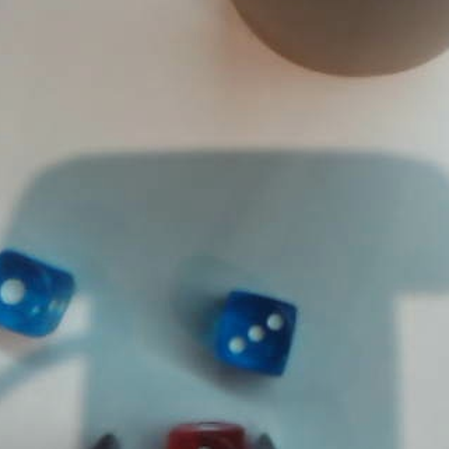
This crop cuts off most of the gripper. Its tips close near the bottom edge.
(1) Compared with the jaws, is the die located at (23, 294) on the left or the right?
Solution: Left.
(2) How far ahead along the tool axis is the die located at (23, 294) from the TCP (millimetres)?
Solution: About 15 millimetres.
